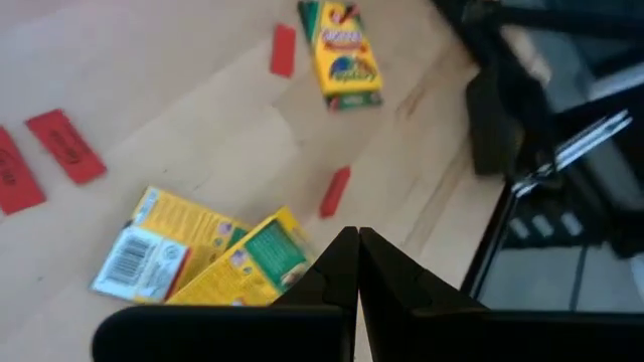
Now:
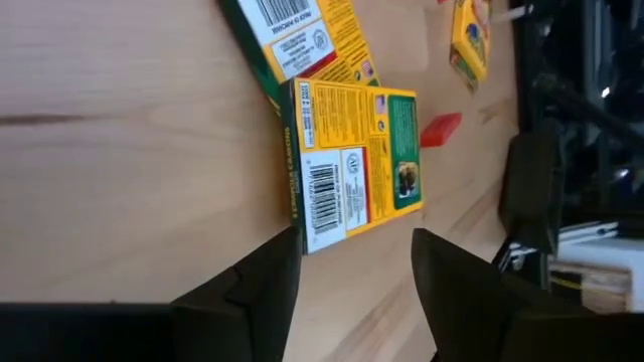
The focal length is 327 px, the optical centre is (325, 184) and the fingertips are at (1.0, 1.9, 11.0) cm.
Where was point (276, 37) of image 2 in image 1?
[137, 286]
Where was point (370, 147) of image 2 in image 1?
[244, 292]
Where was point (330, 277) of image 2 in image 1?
out of view
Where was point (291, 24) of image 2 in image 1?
[144, 267]
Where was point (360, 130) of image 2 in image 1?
[228, 290]
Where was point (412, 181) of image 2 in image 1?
[303, 277]
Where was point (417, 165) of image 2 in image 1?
[303, 263]
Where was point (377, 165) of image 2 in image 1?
[257, 298]
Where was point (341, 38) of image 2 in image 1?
[189, 233]
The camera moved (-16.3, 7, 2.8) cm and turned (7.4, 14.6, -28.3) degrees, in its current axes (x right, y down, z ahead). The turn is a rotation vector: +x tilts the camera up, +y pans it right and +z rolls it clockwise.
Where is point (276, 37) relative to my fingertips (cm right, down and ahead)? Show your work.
Match in image 1: (137, 286)
Lens distortion: small
Without the rotation = (137, 286) rotated by (-7.4, -14.6, 28.3) degrees = (-52, 207)
Disparity in x = -52 − 276 = -328 px
Pixels from centre = -52 − 325 = -377 px
Depth = (focal length × move right − pixels from centre × move ahead) / disparity = (327 × (-16.3) − (-377) × 2.8) / (-328) = (-5330.1 − (-1055.6)) / (-328) = -4274.5 / (-328) = 13.0 cm
Right of the camera = (x − centre x) × depth / focal length = (276 − 325) × 13.0 / 327 = -1.9 cm
Down from the camera = (y − centre y) × depth / focal length = (37 − 184) × 13.0 / 327 = -5.8 cm
From the fingertips = (right, down, depth) − fingertips = (-1.9, -5.8, 13.0) − (1.0, 1.9, 11.0) = (-2.9, -7.7, 2.0) cm
Is that point where the fingertips would close? no
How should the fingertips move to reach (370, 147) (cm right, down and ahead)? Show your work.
Match in image 1: (244, 292)
Lens distortion: small
Without the rotation = (244, 292) rotated by (-7.4, -14.6, 28.3) degrees = (81, 273)
Disparity in x = 81 − 370 = -289 px
Pixels from centre = 81 − 325 = -244 px
Depth = (focal length × move right − pixels from centre × move ahead) / disparity = (327 × (-16.3) − (-244) × 2.8) / (-289) = (-5330.1 − (-683.2)) / (-289) = -4646.9 / (-289) = 16.1 cm
Right of the camera = (x − centre x) × depth / focal length = (370 − 325) × 16.1 / 327 = 2.2 cm
Down from the camera = (y − centre y) × depth / focal length = (147 − 184) × 16.1 / 327 = -1.8 cm
From the fingertips = (right, down, depth) − fingertips = (2.2, -1.8, 16.1) − (1.0, 1.9, 11.0) = (1.2, -3.7, 5.1) cm
Is that point where the fingertips would close? no
